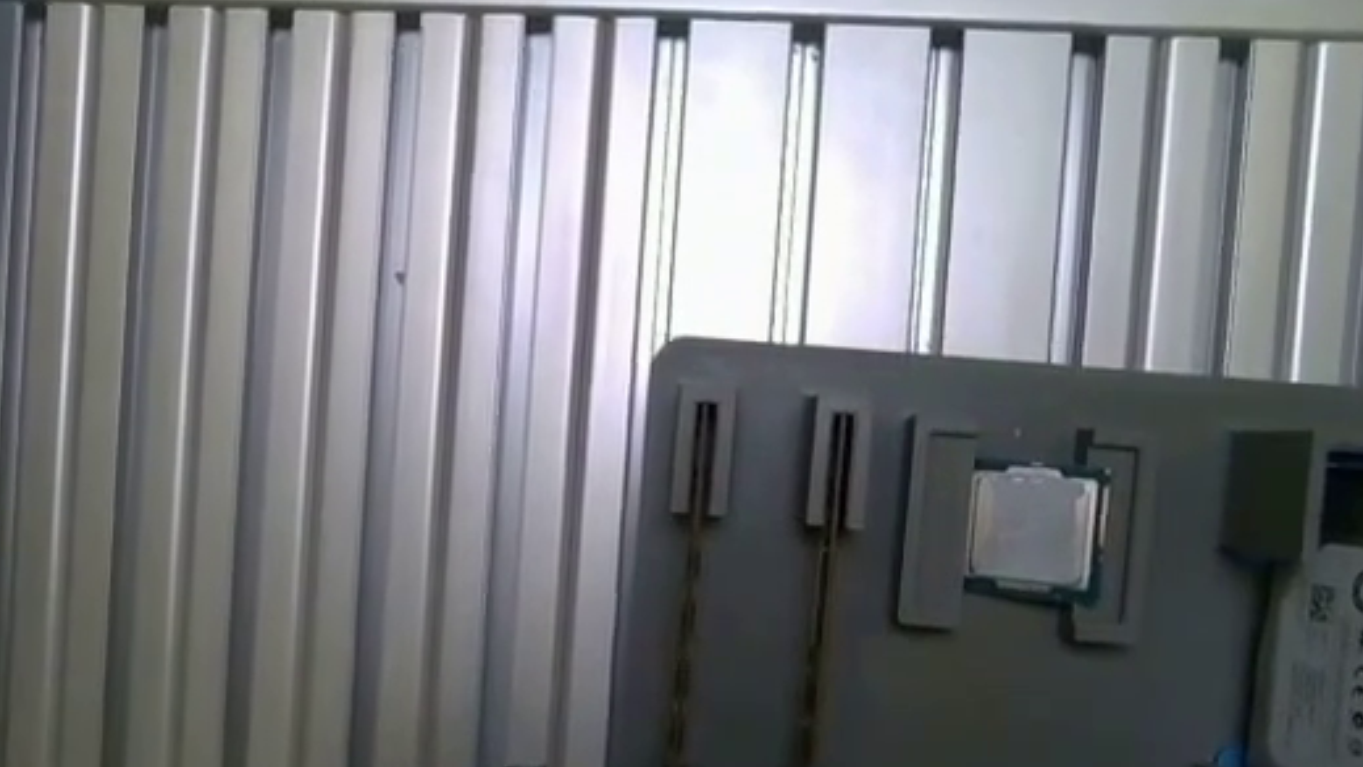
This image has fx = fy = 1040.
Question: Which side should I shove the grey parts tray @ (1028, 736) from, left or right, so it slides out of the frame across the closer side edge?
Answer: Left

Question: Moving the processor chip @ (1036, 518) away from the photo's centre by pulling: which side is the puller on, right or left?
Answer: Right

